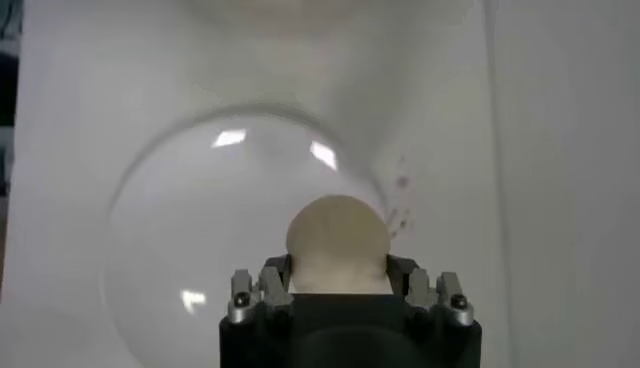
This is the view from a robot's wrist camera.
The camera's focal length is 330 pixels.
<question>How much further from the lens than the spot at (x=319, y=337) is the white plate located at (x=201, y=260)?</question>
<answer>About 238 millimetres.</answer>
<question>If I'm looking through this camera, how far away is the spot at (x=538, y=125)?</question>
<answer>It's roughly 397 millimetres from the lens.</answer>
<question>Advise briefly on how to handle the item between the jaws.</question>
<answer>Grip gently, avoid squeezing hard</answer>
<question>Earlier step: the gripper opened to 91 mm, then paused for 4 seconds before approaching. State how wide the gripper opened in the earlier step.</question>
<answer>91 mm</answer>
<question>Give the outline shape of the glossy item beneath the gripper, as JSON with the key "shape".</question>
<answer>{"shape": "round"}</answer>
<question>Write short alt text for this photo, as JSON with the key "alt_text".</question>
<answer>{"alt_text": "A black gripper holding a pale beige object above a glossy white dish on a white surface"}</answer>
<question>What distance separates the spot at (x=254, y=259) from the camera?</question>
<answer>It's 383 millimetres away.</answer>
